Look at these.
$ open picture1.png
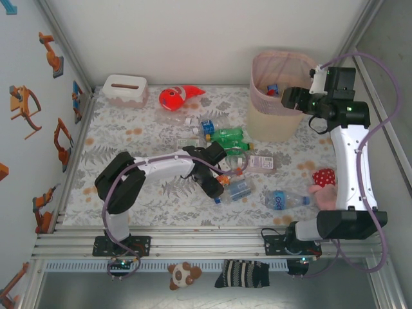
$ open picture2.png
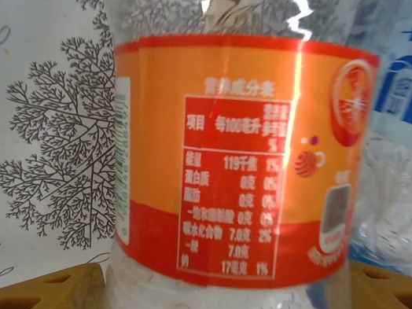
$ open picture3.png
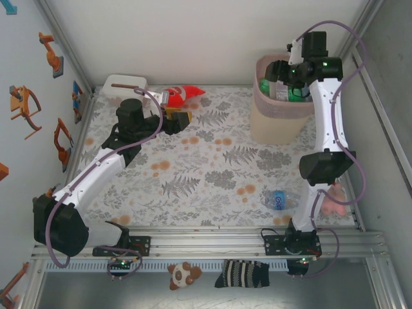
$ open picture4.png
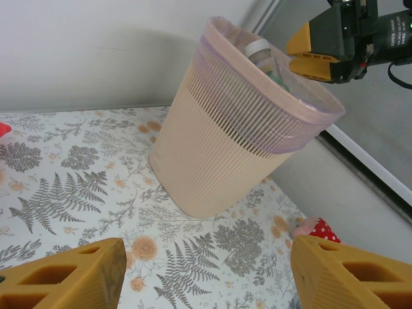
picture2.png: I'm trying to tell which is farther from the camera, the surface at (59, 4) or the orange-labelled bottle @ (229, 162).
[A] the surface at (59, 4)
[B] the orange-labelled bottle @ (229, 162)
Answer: [A] the surface at (59, 4)
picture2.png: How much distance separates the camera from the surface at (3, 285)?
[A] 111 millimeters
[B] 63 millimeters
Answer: [A] 111 millimeters
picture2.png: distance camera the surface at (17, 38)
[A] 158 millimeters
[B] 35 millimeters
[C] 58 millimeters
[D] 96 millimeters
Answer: [D] 96 millimeters
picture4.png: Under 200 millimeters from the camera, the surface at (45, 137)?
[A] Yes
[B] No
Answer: [B] No
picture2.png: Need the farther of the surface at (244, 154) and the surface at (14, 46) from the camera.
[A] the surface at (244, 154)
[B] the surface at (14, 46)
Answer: [B] the surface at (14, 46)
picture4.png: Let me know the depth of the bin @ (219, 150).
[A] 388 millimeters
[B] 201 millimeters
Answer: [A] 388 millimeters
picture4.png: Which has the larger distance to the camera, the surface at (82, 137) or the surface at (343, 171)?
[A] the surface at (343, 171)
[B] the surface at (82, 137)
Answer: [A] the surface at (343, 171)
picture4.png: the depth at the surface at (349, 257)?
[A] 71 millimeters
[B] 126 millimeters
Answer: [A] 71 millimeters
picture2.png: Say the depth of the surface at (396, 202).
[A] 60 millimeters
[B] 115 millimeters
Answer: [B] 115 millimeters
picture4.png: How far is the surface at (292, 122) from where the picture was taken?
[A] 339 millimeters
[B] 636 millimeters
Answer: [A] 339 millimeters
